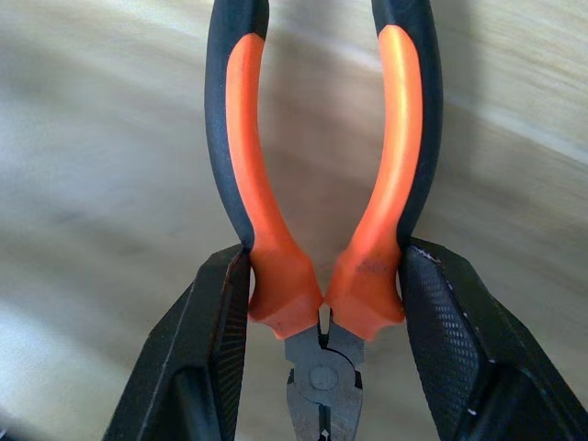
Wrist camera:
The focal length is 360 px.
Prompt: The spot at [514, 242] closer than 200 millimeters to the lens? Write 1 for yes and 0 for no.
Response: 1

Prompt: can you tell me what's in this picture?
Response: a hand tool with two-tone handles and a metal head sits between the black gripper fingers over a pale wood-look surface.

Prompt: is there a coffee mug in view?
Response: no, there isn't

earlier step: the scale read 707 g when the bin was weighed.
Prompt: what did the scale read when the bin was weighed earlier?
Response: the scale read 707 g.

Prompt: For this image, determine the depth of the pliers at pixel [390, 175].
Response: About 84 millimeters.

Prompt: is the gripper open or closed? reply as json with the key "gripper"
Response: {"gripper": "open"}

